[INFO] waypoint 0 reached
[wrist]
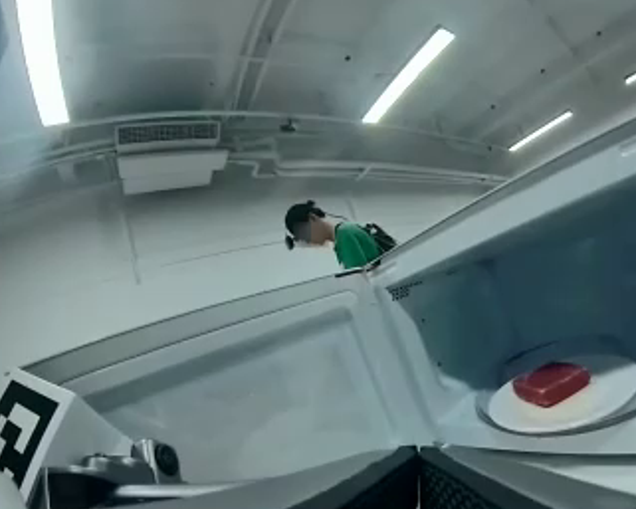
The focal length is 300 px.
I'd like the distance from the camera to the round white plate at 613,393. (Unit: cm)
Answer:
14
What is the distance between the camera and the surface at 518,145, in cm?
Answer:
466
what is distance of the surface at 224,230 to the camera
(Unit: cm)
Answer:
338
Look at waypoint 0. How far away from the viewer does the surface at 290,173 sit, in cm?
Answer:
367
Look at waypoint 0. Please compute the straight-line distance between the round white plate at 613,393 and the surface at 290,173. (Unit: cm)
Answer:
372
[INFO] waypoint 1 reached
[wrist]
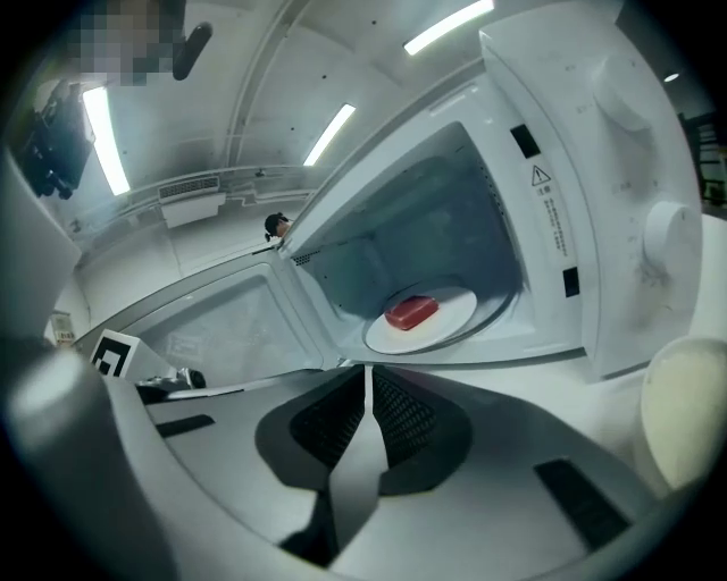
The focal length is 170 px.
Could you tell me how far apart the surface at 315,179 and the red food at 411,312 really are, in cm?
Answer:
422
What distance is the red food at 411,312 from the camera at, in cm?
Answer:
21
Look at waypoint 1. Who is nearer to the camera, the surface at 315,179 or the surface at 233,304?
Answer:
surface at 233,304
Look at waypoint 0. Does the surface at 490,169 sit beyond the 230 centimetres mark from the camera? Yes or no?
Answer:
yes
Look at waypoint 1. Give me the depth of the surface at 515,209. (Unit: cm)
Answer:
9
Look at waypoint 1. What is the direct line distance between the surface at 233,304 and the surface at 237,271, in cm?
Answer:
5
